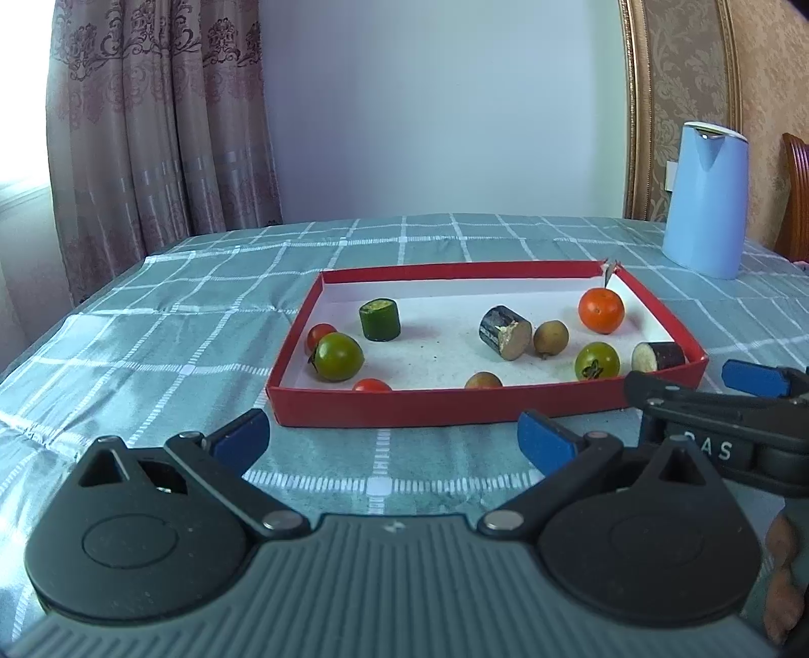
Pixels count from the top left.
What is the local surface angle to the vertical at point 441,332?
89°
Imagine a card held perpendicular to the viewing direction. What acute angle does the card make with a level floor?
59°
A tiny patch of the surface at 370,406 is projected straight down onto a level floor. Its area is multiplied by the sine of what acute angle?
4°
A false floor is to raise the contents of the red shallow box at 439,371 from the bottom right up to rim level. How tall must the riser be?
3.2 centimeters
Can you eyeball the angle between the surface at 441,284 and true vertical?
17°
